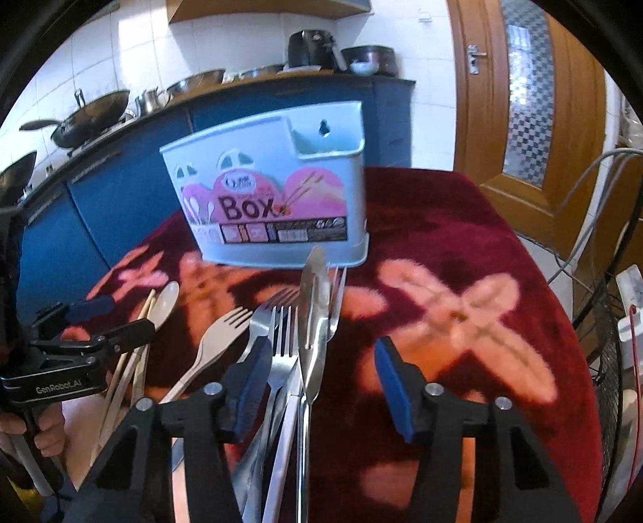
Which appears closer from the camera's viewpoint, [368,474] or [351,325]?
[368,474]

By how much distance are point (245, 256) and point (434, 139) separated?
4.834 ft

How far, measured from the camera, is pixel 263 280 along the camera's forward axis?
223 mm

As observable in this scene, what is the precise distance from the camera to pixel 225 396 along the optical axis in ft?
0.242

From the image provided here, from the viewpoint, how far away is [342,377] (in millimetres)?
141

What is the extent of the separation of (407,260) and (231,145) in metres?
0.185

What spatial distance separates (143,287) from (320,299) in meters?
0.220

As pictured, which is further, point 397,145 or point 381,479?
point 397,145

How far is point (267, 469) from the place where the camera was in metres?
0.102

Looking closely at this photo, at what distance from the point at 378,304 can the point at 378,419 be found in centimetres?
8.8

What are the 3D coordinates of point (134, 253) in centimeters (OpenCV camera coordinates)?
(-29.9, -4.2, 30.7)

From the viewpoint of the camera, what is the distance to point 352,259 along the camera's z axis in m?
0.227

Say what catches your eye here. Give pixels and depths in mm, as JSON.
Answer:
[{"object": "knife", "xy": [314, 306], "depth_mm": 168}]

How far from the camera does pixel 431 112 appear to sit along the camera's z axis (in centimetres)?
110.1

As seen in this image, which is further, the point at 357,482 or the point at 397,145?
the point at 397,145

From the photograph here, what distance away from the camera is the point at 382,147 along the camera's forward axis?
3.747 feet

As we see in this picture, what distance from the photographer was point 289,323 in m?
0.168

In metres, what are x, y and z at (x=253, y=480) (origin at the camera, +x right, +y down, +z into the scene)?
(-0.036, 0.106, 0.095)
